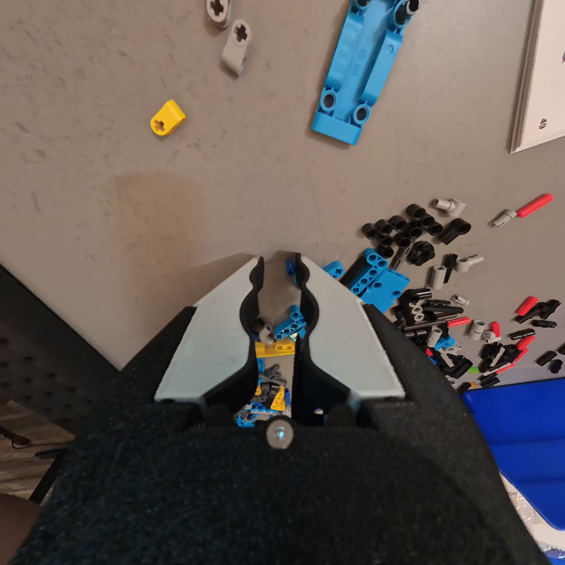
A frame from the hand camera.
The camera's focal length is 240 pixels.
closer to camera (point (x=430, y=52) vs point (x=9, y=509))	point (x=430, y=52)
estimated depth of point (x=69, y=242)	5.9 in
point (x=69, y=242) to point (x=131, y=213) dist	1.9 in
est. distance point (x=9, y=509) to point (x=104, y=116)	14.1 in
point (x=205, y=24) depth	3.8 in
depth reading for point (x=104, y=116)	4.4 in
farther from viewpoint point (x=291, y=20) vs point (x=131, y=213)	point (x=131, y=213)
